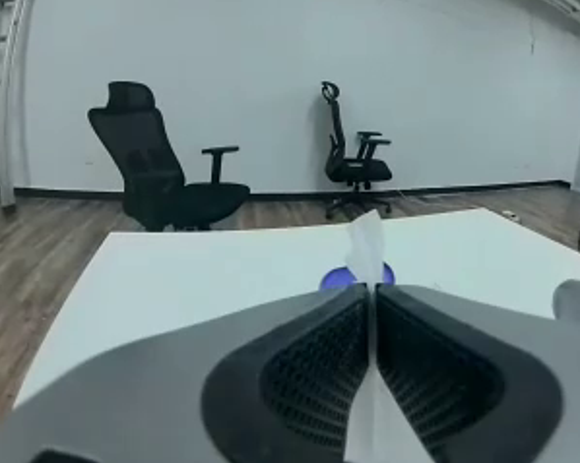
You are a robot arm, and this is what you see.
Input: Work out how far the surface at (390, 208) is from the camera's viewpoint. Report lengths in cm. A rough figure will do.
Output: 255 centimeters
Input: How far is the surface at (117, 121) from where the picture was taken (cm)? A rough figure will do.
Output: 146 centimeters
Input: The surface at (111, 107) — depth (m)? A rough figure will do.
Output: 1.41 meters
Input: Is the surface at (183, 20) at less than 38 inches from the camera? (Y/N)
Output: N
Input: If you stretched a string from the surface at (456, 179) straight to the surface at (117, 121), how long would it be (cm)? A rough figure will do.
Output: 319 centimeters
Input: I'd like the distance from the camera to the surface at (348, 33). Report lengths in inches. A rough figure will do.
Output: 84 inches
